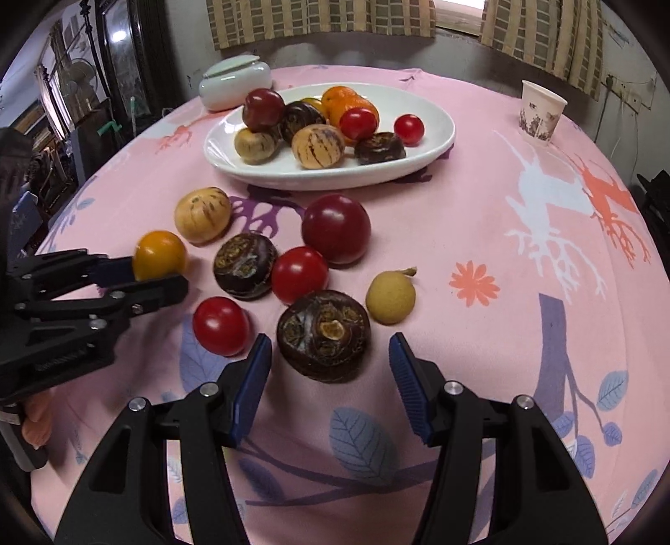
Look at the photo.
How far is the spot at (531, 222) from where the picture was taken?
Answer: 6.4 inches.
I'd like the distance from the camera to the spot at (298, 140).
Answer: 7.1 inches.
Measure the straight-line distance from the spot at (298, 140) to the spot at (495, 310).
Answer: 7.2 inches.
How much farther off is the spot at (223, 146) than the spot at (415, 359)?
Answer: 5.5 inches.
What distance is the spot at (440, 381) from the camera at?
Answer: 3.3 inches.
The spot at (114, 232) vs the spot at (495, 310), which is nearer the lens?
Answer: The spot at (495, 310).
